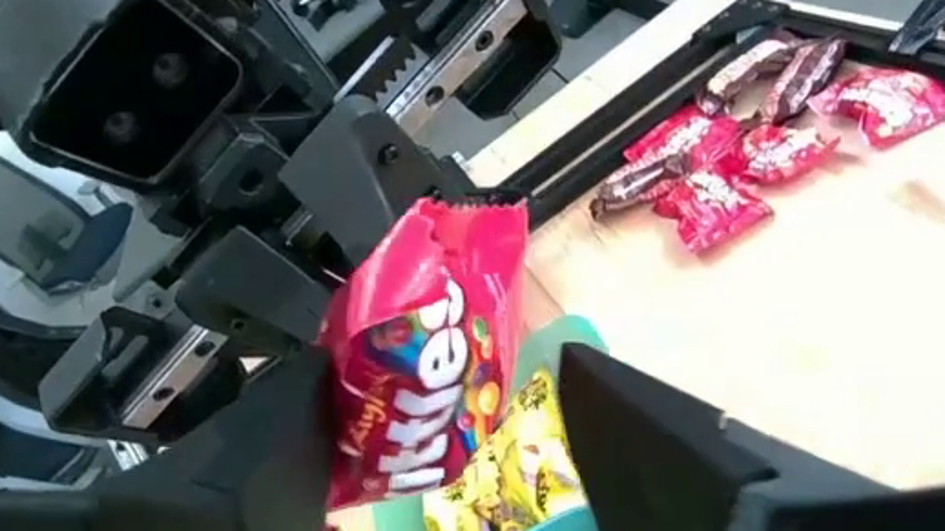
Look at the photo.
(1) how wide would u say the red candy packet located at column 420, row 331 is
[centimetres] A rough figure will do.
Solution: 3cm
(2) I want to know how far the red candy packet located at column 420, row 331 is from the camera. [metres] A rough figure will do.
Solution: 0.09m
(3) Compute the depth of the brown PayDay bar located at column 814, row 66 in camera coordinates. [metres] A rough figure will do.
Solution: 0.47m
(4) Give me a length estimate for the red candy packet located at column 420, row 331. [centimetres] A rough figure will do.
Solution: 5cm
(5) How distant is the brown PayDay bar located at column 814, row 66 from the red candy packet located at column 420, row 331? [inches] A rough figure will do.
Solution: 21in
